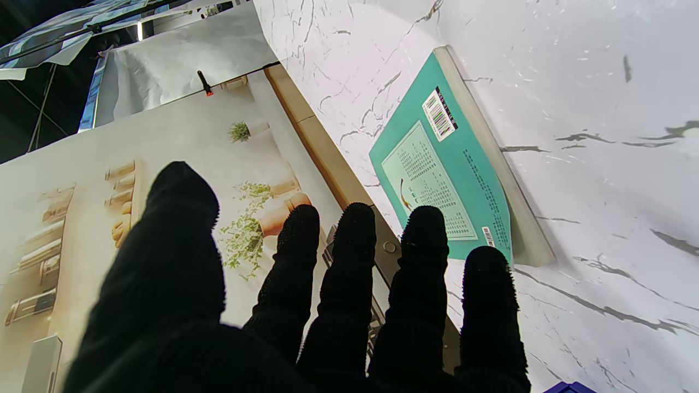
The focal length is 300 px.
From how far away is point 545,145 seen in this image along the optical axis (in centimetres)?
14.4

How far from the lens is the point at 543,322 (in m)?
0.203

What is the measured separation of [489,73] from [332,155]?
670mm

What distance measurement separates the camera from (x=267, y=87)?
105.7cm

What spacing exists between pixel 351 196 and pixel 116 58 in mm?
2897

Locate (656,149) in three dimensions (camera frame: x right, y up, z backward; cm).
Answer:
(11.2, 2.0, -10.3)

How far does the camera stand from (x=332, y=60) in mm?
381

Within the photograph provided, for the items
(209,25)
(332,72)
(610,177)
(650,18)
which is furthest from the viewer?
(209,25)

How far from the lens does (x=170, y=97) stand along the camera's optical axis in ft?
6.564

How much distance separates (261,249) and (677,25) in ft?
2.170

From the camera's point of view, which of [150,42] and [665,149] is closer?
[665,149]

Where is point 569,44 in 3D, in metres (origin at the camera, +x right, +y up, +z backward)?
(0.090, 0.063, -0.115)

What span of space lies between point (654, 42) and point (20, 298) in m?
1.081

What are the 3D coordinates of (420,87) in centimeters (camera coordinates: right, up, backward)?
(5.8, 8.4, -20.8)

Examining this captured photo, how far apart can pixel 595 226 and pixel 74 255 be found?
39.39 inches

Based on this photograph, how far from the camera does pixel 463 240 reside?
0.792 ft

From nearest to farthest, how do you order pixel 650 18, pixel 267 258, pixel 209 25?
pixel 650 18 → pixel 267 258 → pixel 209 25

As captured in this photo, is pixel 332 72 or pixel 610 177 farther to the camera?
pixel 332 72

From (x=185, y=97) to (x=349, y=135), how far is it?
90.2 cm

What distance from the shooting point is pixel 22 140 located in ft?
10.623

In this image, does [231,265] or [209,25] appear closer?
[231,265]

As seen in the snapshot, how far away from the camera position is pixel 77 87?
4.148 metres

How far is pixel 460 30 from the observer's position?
16.3 cm
